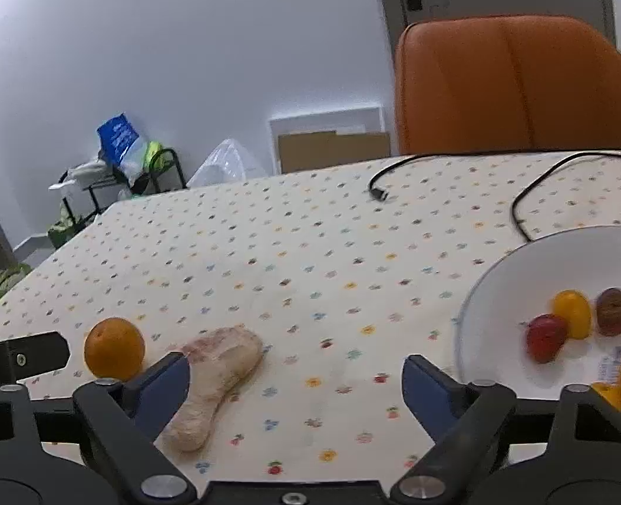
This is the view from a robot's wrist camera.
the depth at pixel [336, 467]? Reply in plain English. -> In this image, the depth of pixel [336, 467] is roughly 7.2 in.
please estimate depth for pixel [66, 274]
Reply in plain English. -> Pixel [66, 274] has a depth from the camera of 16.4 in.
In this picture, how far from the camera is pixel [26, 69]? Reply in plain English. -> In this image, the depth of pixel [26, 69] is roughly 72.3 in.
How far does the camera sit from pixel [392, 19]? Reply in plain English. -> The estimated depth of pixel [392, 19] from the camera is 55.5 in.
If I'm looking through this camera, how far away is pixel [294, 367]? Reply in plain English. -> Looking through the camera, pixel [294, 367] is about 9.7 in away.
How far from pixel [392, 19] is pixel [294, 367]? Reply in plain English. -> A straight line from pixel [294, 367] to pixel [392, 19] would be 59.1 in long.
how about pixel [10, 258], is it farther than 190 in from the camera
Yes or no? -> No
